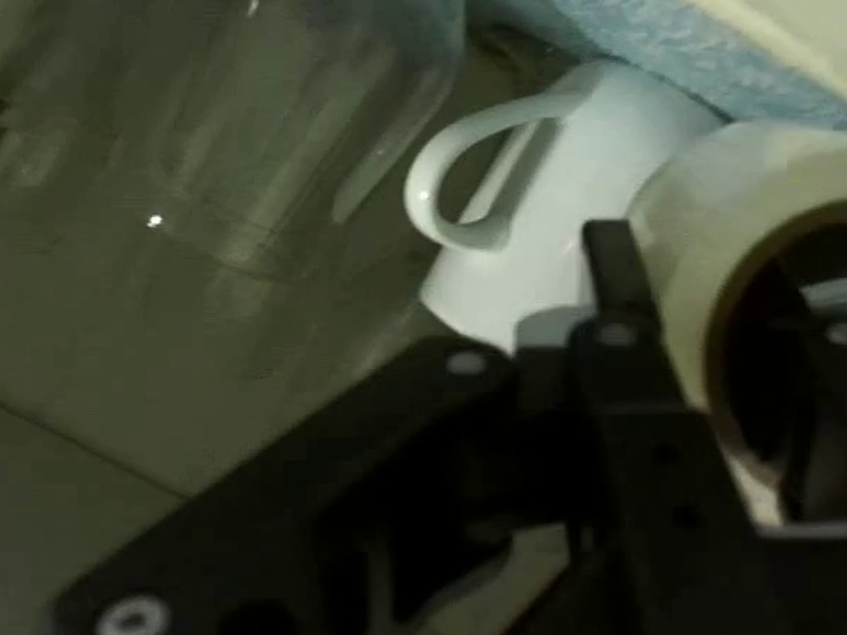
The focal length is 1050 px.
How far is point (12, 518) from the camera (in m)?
0.424
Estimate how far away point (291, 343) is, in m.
0.503
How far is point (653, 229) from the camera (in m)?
0.161
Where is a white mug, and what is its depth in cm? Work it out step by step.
Pixel: (610, 122)
Edges: (439, 318), (623, 65)
Size in the image = √((623 - 439)² + (318 - 65)²) = 313 px
Real size ≈ 9.7 cm
Distance = focal length × real size / size in the image = 1050 × 9.7 / 313 = 32.5 cm
